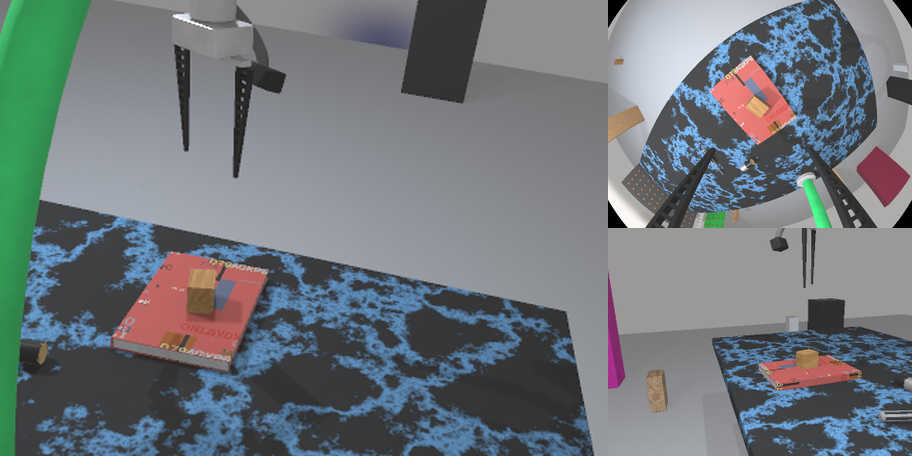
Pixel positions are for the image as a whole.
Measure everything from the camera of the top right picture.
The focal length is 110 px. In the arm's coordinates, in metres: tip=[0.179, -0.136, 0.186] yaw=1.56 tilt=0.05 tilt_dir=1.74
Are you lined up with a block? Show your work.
Block: at (757, 105)
Where the gripper would land: (758, 107)
Gap right in the image ~ -0.002 m
Gap up in the image ~ 0.004 m
Image right, in the arm's axes = (cos(yaw), sin(yaw)) = (cos(1.56), sin(1.56)) = (0.011, 1.000)
Image up, in the arm's axes = (-sin(yaw), cos(yaw)) = (-1.000, 0.011)
Move = gap right * image right + gap up * image up = -0.002 * (0.011, 1.000) + 0.004 * (-1.000, 0.011) = (-0.004, -0.002) m
Target = tip + move = (0.179, -0.136) + (-0.004, -0.002) = (0.175, -0.138) m
Distance to move = sqrt((-0.004)**2 + (-0.002)**2) = 0.004 m
Lined up (within 0.02 m)? 0.004 < 0.02, so yes
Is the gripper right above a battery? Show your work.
Battery: at (747, 165)
Where the gripper would land: (758, 107)
Gap right in the image ~ -0.039 m
Gap up in the image ~ -0.199 m
Image right, in the arm's axes = (cos(yaw), sin(yaw)) = (cos(1.56), sin(1.56)) = (0.011, 1.000)
Image up, in the arm's axes = (-sin(yaw), cos(yaw)) = (-1.000, 0.011)
Move = gap right * image right + gap up * image up = -0.039 * (0.011, 1.000) + (-0.199) * (-1.000, 0.011) = (0.199, -0.041) m
Target = tip + move = (0.179, -0.136) + (0.199, -0.041) = (0.378, -0.177) m
Distance to move = sqrt(0.199**2 + (-0.041)**2) = 0.203 m
Lined up (within 0.02 m)? 0.203 >= 0.02, so no
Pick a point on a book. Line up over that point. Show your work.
Book: at (743, 91)
Where the gripper would land: (758, 107)
Gap right in the image ~ -0.036 m
Gap up in the image ~ 0.033 m
Image right, in the arm's axes = (cos(yaw), sin(yaw)) = (cos(1.56), sin(1.56)) = (0.011, 1.000)
Image up, in the arm's axes = (-sin(yaw), cos(yaw)) = (-1.000, 0.011)
Move = gap right * image right + gap up * image up = -0.036 * (0.011, 1.000) + 0.033 * (-1.000, 0.011) = (-0.033, -0.036) m
Target = tip + move = (0.179, -0.136) + (-0.033, -0.036) = (0.146, -0.172) m
Distance to move = sqrt((-0.033)**2 + (-0.036)**2) = 0.049 m
Already lined up (within 0.02 m)? 0.049 >= 0.02, so no
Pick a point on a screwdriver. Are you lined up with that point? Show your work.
Screwdriver: at (713, 160)
Where the gripper would land: (758, 107)
Gap right in the image ~ -0.162 m
Gap up in the image ~ -0.198 m
Image right, in the arm's axes = (cos(yaw), sin(yaw)) = (cos(1.56), sin(1.56)) = (0.011, 1.000)
Image up, in the arm's axes = (-sin(yaw), cos(yaw)) = (-1.000, 0.011)
Move = gap right * image right + gap up * image up = -0.162 * (0.011, 1.000) + (-0.198) * (-1.000, 0.011) = (0.196, -0.164) m
Target = tip + move = (0.179, -0.136) + (0.196, -0.164) = (0.375, -0.300) m
Distance to move = sqrt(0.196**2 + (-0.164)**2) = 0.256 m
Lined up (within 0.02 m)? 0.256 >= 0.02, so no
